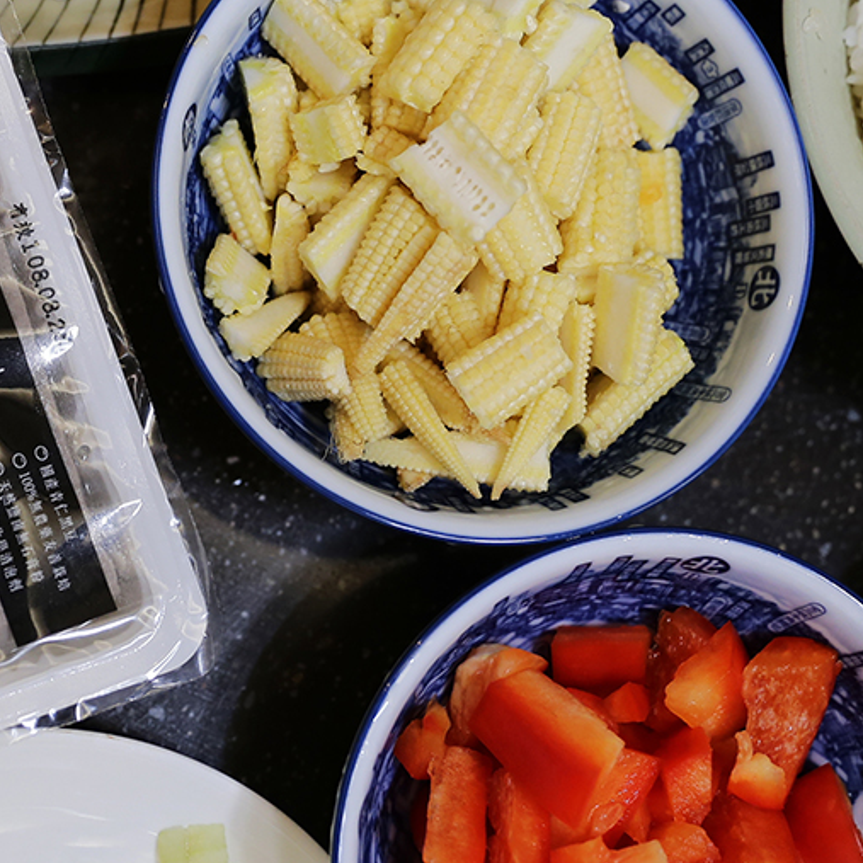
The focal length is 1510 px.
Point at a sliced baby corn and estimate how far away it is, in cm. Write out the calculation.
Position in the image: (269, 116)
Endpoints: (268, 57), (273, 198)
Span in pixels = √((273 - 268)² + (198 - 57)²) = 141 px
True span ≈ 2.5 cm
Distance from the camera = focal length · true span / span in pixels = 1510 · 2.5 / 141 = 26.8 cm
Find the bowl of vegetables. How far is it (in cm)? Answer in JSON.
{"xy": [479, 208], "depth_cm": 25.6}
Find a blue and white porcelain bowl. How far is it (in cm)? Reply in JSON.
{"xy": [712, 159], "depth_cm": 28.6}
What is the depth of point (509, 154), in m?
0.26
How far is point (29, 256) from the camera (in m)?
0.27
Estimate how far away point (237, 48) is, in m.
0.27
